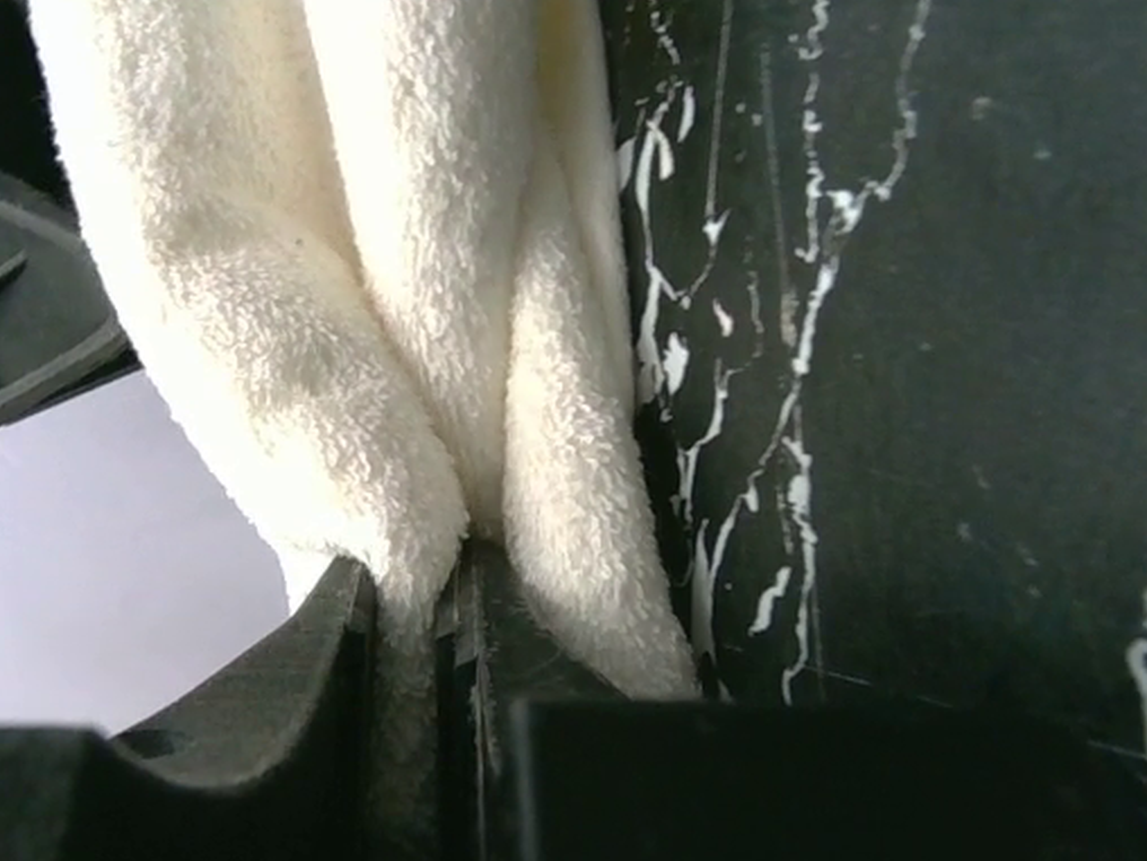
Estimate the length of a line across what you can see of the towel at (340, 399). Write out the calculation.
True size ≈ 6.7 cm
Endpoints: (179, 423), (630, 357)
Apparent size = sqrt((630 - 179)^2 + (423 - 357)^2) = 456 px
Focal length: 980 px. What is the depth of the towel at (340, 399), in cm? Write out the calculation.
Distance = focal length * true size / apparent size = 980 * 6.7 / 456 = 14.4 cm
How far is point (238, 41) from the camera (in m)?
0.146
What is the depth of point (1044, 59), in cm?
6.4
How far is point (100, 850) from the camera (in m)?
0.035
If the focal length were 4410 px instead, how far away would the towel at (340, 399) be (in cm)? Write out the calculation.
Distance = focal length * true size / apparent size = 4410 * 6.7 / 456 = 64.8 cm
